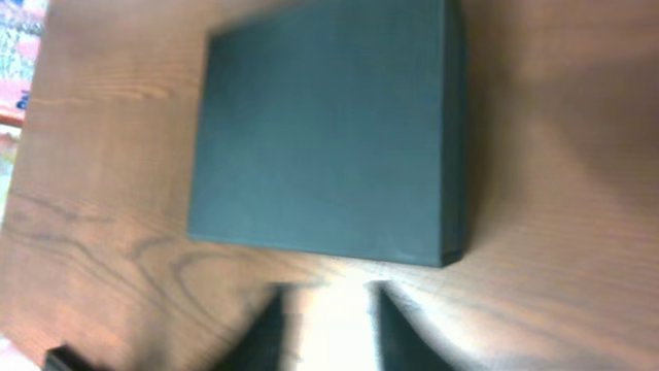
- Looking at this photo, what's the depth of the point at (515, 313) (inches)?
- 8.6 inches
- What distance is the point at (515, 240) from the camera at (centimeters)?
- 22.4 centimeters
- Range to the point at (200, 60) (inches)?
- 16.7 inches
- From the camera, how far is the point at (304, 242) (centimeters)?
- 20.8 centimeters
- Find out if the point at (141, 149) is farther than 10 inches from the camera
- yes
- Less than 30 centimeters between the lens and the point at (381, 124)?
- yes
